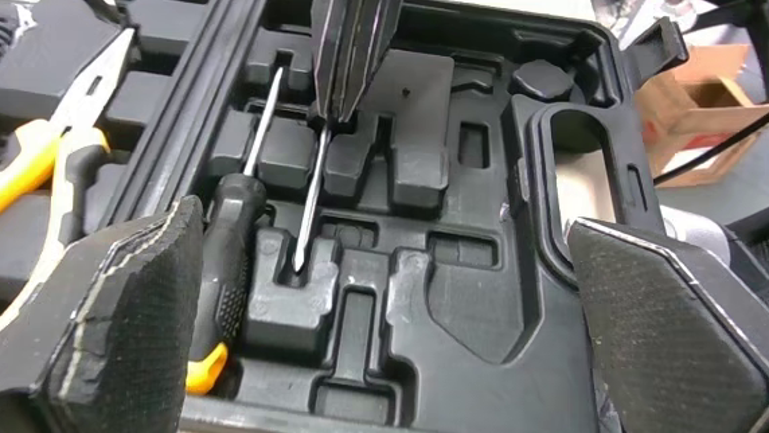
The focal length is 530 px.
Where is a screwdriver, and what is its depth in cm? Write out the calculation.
Position in the image: (237, 206)
Endpoints: (209, 225), (251, 233)
Size in pixels = sqrt((251 - 209)**2 + (233 - 225)**2) = 43 px
Real size ~ 1.6 cm
Distance from the camera = focal length * real size / size in pixels = 530 * 1.6 / 43 = 19.7 cm
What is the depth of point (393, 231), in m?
0.218
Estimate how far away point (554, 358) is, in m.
0.182
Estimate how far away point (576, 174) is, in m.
0.258
